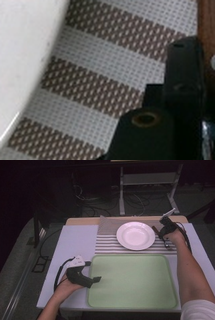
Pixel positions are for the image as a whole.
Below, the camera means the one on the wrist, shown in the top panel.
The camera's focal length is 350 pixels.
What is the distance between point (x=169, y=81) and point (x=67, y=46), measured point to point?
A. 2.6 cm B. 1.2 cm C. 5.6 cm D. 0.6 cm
C
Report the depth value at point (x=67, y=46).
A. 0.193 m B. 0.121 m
B
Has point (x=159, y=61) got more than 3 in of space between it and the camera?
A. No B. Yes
B
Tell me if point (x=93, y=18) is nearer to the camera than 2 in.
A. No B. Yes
A
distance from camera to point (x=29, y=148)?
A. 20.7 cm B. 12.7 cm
B
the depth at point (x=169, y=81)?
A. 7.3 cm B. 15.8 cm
A
